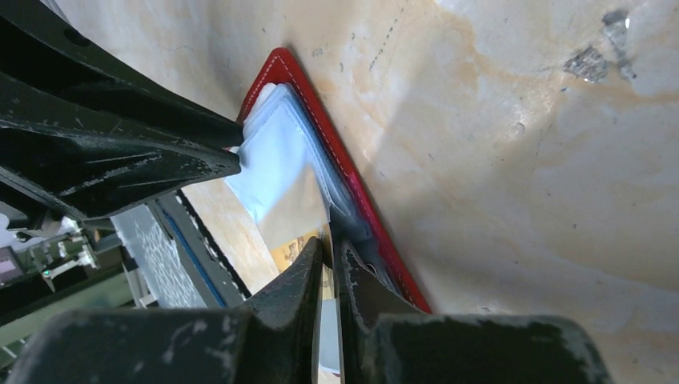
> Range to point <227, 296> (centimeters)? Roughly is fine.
approximately 34 centimeters
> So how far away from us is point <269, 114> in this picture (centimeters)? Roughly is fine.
approximately 15 centimeters
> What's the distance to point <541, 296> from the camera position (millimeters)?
approximately 97 millimeters
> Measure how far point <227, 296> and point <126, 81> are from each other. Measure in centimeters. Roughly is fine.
approximately 24 centimeters
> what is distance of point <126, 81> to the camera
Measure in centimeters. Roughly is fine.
approximately 15 centimeters
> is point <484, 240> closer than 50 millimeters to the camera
no
